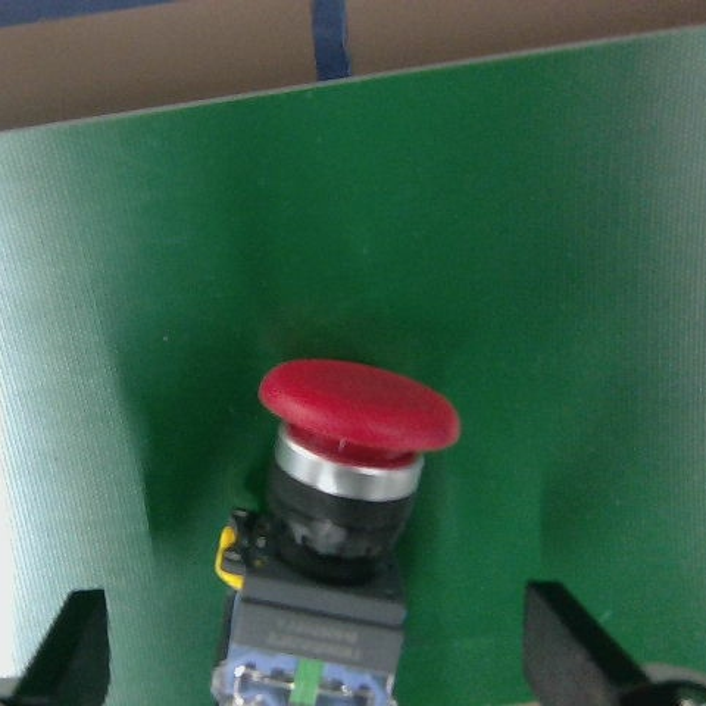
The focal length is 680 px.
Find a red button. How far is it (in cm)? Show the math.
Position in the image: (353, 412)
Endpoints: (259, 390), (456, 439)
Size in the image = sqrt((456 - 259)**2 + (439 - 390)**2) = 203 px
Physical size ~ 4.0 cm
Depth = focal length * physical size / size in the image = 680 * 4.0 / 203 = 13.4 cm
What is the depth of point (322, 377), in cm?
13.7
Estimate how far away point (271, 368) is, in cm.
15.2
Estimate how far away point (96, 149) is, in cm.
14.1
